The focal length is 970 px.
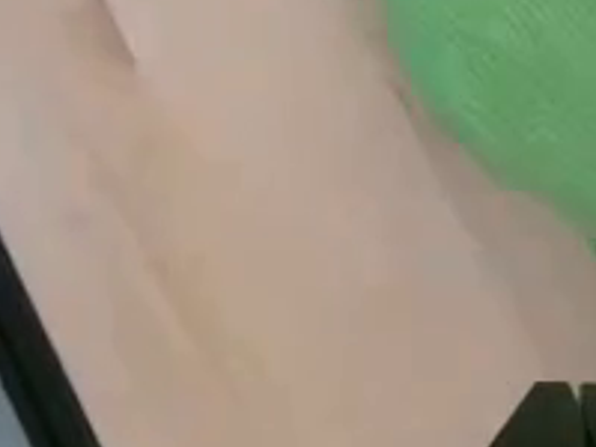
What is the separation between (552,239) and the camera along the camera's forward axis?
0.485 ft

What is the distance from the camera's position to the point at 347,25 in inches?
6.59

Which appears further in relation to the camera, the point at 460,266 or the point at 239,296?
the point at 239,296

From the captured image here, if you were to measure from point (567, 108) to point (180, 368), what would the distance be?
0.10m

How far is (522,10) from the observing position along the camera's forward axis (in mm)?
141

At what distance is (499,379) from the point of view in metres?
0.16

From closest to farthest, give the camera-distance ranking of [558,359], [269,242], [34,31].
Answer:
1. [558,359]
2. [269,242]
3. [34,31]

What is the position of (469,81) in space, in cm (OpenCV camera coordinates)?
(2.6, -2.1, 14.5)

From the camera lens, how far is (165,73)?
7.64 inches

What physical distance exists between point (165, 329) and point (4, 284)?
1.85 inches

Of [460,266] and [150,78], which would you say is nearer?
[460,266]

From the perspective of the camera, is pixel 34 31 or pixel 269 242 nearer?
pixel 269 242

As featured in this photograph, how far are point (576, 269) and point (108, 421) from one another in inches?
4.43

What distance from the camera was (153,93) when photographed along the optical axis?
196 mm

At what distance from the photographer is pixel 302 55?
17.4 centimetres

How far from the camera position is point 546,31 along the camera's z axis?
0.14 meters

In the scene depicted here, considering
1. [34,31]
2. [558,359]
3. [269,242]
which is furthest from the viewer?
[34,31]

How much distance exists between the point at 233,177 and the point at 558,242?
0.07 m

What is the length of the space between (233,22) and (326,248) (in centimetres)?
4.5

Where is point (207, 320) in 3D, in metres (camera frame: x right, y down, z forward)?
(-0.017, 0.019, 0.195)

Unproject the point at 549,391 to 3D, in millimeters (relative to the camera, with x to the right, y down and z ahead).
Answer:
(27, 18, 99)

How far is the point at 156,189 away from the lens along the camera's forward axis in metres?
0.20
